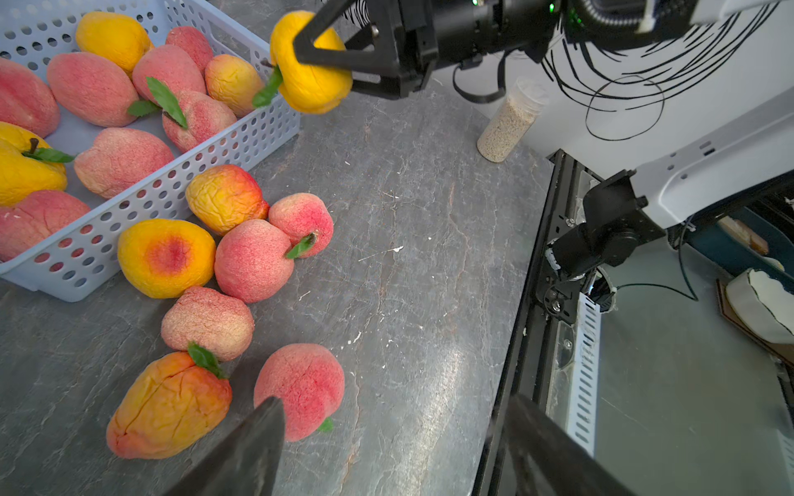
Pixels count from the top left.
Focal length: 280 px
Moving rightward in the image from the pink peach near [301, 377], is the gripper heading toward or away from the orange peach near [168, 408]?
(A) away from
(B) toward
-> (A) away from
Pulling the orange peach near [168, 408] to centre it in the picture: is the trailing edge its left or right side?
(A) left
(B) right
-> (A) left
